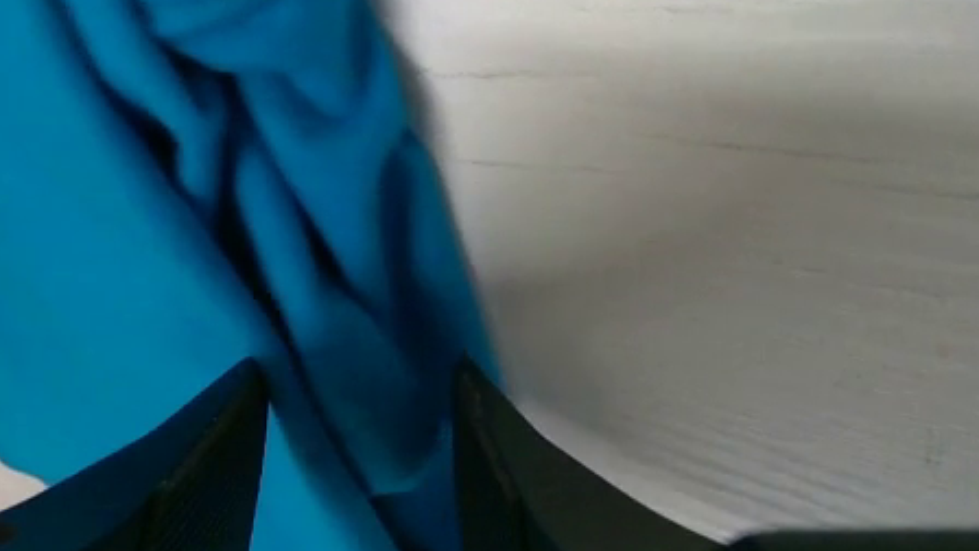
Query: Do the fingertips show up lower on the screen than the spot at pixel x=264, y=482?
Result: no
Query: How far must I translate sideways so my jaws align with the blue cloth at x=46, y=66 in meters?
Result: 0.044 meters left
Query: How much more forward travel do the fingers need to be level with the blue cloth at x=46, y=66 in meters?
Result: approximately 0.021 meters
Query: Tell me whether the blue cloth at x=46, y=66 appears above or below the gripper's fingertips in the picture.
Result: above
